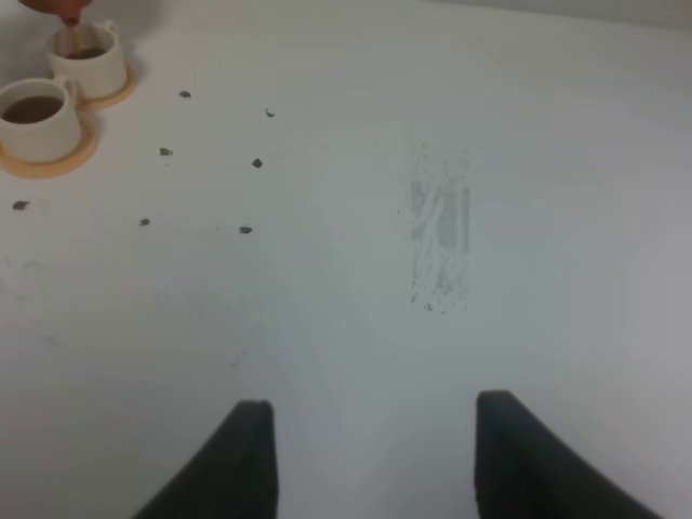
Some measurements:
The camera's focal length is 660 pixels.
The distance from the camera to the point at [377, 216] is 46.9 centimetres.
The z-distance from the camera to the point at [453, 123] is 53.9 centimetres.
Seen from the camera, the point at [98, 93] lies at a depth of 52.2 centimetres.
